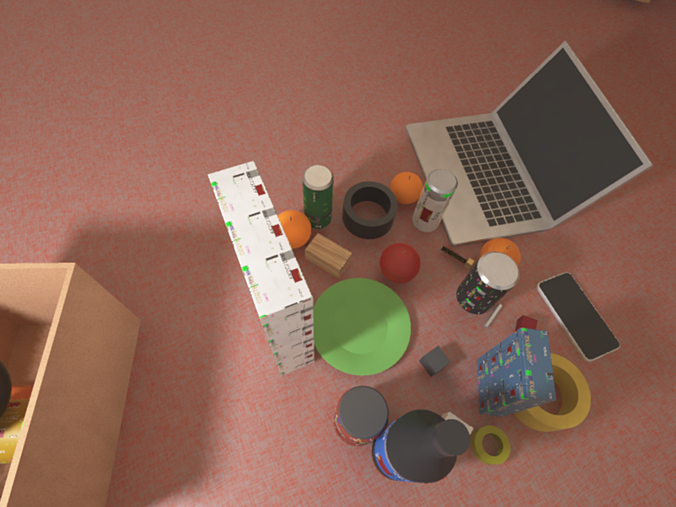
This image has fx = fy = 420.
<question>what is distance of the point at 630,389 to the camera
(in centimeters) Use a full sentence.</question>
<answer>The point at 630,389 appears at a camera distance of 70.1cm.</answer>
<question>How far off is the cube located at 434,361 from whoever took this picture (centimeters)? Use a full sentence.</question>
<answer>The cube located at 434,361 appears at a camera distance of 67.5cm.</answer>
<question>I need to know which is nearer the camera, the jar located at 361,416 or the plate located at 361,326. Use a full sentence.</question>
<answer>Comparing how far the jar located at 361,416 and the plate located at 361,326 are from the camera, the nearer is the jar.</answer>
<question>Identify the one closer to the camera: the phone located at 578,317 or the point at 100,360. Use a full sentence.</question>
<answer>Depth-wise, of the phone located at 578,317 and the point at 100,360, the nearer is the point at 100,360.</answer>
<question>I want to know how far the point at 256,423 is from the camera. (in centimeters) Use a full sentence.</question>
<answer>The distance between the lens and the point at 256,423 is 65.0cm.</answer>
